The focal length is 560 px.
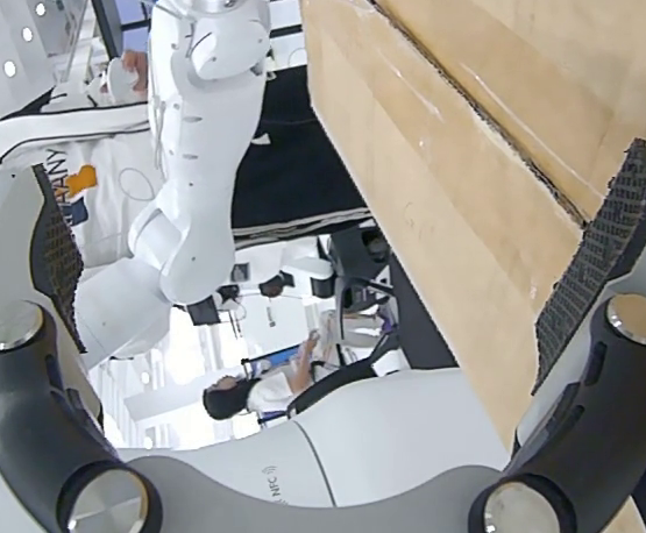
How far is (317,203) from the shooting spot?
1.122m

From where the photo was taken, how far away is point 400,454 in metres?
0.504

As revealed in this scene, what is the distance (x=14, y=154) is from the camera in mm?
874

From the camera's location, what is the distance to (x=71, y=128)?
0.872 m

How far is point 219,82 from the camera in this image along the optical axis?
52.5 cm
